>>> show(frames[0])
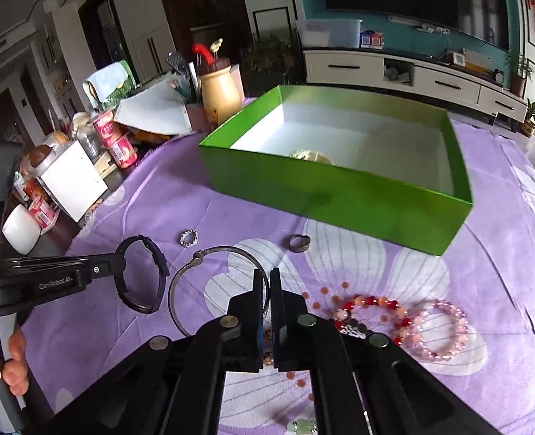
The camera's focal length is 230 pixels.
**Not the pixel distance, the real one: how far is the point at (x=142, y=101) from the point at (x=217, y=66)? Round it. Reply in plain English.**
Straight-line distance, the point at (x=142, y=101) to the point at (x=217, y=66): 22 cm.

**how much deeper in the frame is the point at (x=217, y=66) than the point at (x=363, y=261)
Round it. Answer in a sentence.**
The difference in camera distance, the point at (x=217, y=66) minus the point at (x=363, y=261), is 12 cm.

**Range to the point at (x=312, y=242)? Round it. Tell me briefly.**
The point at (x=312, y=242) sits 22 cm from the camera.

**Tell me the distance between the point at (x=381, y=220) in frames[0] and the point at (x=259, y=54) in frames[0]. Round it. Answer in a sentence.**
The point at (x=381, y=220) in frames[0] and the point at (x=259, y=54) in frames[0] sit about 194 cm from each other.

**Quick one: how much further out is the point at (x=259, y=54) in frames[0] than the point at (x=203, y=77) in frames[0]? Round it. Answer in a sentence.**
The additional distance from the camera to the point at (x=259, y=54) in frames[0], beyond the point at (x=203, y=77) in frames[0], is 124 cm.

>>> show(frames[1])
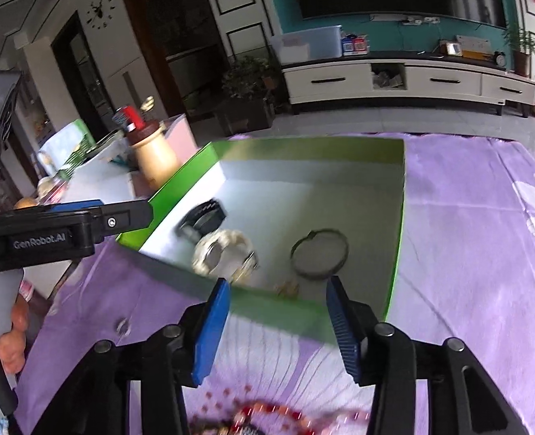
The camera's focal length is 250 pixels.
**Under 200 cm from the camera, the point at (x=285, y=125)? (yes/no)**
Yes

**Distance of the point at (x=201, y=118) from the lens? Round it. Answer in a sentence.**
The point at (x=201, y=118) lies at roughly 248 cm from the camera.

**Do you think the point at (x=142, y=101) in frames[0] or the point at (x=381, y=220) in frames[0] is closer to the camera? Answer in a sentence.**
Depth-wise, of the point at (x=142, y=101) in frames[0] and the point at (x=381, y=220) in frames[0], the nearer is the point at (x=381, y=220) in frames[0].

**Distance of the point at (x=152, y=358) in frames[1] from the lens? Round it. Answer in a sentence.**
By my estimate, the point at (x=152, y=358) in frames[1] is 6 cm from the camera.

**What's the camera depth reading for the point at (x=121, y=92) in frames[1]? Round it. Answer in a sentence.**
The range from the camera to the point at (x=121, y=92) in frames[1] is 231 cm.

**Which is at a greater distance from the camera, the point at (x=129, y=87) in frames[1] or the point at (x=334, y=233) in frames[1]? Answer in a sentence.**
Between the point at (x=129, y=87) in frames[1] and the point at (x=334, y=233) in frames[1], the one lying at greater depth is the point at (x=129, y=87) in frames[1].

